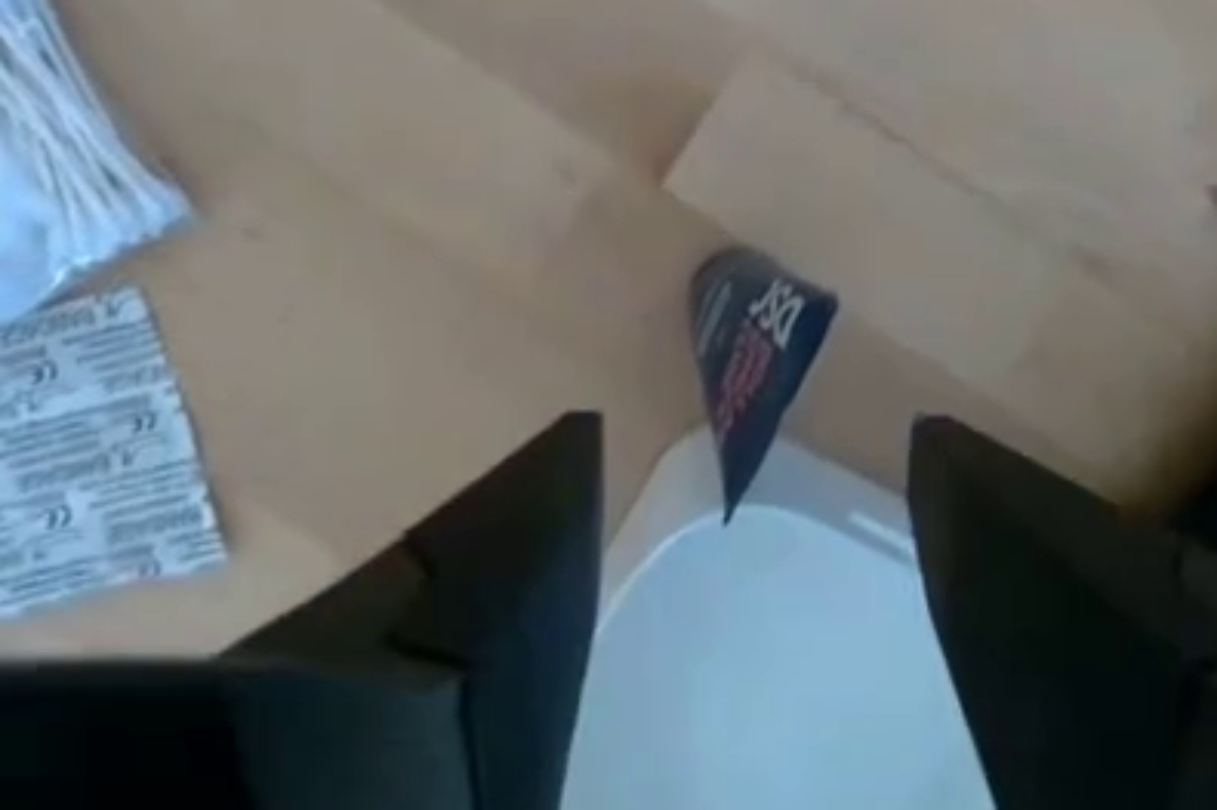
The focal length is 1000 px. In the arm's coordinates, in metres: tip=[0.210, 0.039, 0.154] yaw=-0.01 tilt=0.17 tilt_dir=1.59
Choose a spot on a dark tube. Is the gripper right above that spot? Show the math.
Dark tube: at (756, 368)
Spot straight below the gripper: (715, 240)
Error right in the image ≈ 0.005 m
Error up in the image ≈ -0.013 m
Image right, in the arm's axes = (cos(yaw), sin(yaw)) = (cos(-0.01), sin(-0.01)) = (1.000, -0.010)
Image up, in the arm's axes = (-sin(yaw), cos(yaw)) = (0.010, 1.000)
Move = error right × image right + error up × image up = 0.005 × (1.000, -0.010) + (-0.013) × (0.010, 1.000) = (0.005, -0.013) m
Goal = tip + move = (0.210, 0.039) + (0.005, -0.013) = (0.215, 0.026) m
Distance to move = √(0.005² + (-0.013)²) = 0.014 m
Lined up (within 0.02 m)? 0.014 < 0.02, so yes
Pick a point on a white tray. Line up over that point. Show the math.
White tray: at (771, 669)
Spot straight below the gripper: (715, 240)
Error right in the image ≈ 0.018 m
Error up in the image ≈ -0.130 m
Image right, in the arm's axes = (cos(yaw), sin(yaw)) = (cos(-0.01), sin(-0.01)) = (1.000, -0.010)
Image up, in the arm's axes = (-sin(yaw), cos(yaw)) = (0.010, 1.000)
Move = error right × image right + error up × image up = 0.018 × (1.000, -0.010) + (-0.130) × (0.010, 1.000) = (0.017, -0.130) m
Goal = tip + move = (0.210, 0.039) + (0.017, -0.130) = (0.227, -0.091) m
Distance to move = √(0.017² + (-0.130)²) = 0.131 m
Lined up already (within 0.02 m)? 0.131 ≥ 0.02, so no
